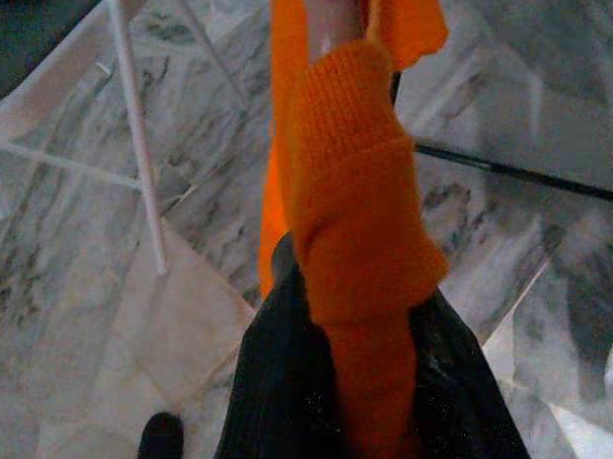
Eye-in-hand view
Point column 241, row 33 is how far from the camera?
around 98.9 centimetres
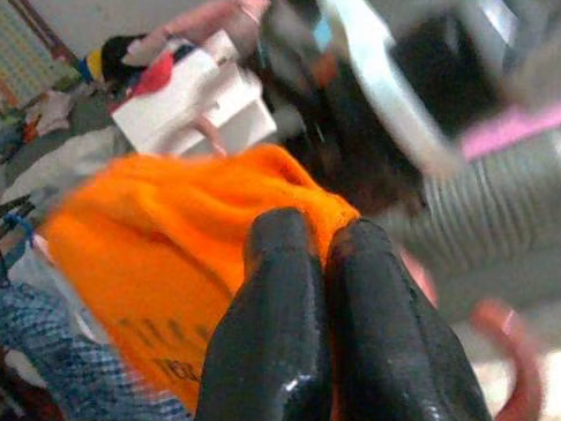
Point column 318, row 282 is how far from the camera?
around 6.9 centimetres
